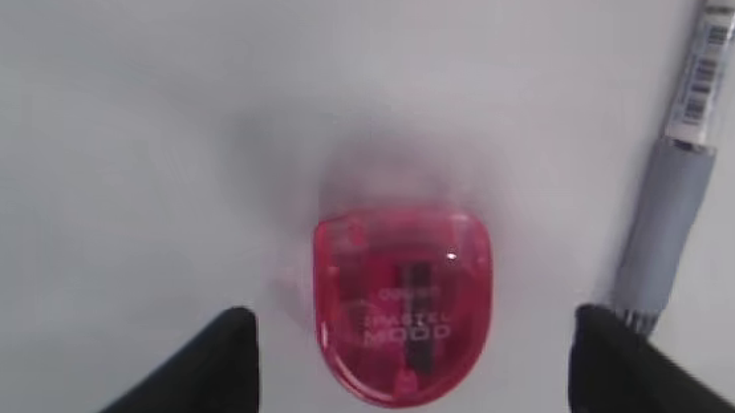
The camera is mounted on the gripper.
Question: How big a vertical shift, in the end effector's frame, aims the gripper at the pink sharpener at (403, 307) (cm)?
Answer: up 0.2

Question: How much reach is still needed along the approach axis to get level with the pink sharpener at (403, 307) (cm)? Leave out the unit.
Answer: 1.2

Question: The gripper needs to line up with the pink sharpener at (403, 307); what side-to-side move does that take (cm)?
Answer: left 0.2

